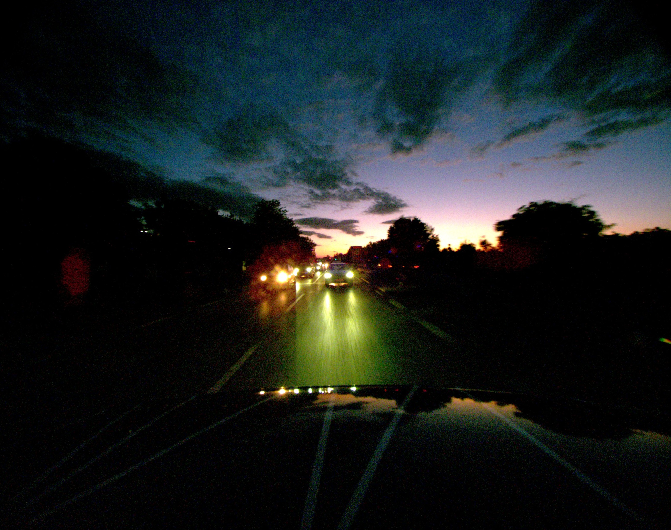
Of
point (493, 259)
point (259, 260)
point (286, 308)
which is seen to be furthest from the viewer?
point (259, 260)

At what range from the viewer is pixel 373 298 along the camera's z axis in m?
10.2

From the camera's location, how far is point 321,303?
31.0 ft

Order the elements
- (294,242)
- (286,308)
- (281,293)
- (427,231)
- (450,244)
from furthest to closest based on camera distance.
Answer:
(294,242) > (427,231) > (450,244) > (281,293) > (286,308)

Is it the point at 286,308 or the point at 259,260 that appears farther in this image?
the point at 259,260

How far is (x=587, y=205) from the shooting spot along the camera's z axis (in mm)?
33983

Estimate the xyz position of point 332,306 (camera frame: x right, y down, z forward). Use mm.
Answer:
(-174, 1395, 8419)

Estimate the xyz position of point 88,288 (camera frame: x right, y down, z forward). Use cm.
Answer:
(-1833, 152, 1740)

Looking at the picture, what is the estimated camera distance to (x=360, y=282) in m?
17.3

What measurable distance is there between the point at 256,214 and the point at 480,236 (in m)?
43.9

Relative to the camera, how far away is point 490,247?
1198 inches

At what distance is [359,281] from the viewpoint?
18.7 m

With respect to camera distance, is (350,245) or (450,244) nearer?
(450,244)

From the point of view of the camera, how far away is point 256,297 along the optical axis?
1192 cm

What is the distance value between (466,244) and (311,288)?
49318mm

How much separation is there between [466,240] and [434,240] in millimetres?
7211

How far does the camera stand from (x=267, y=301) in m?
10.5

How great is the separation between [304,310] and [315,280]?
13501 millimetres

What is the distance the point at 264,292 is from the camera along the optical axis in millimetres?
13980

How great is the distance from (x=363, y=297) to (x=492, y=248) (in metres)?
27.2

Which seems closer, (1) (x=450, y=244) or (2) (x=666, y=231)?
(1) (x=450, y=244)

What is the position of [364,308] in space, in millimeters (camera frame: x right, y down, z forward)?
(947, 1402, 8191)

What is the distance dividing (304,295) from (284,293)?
162cm
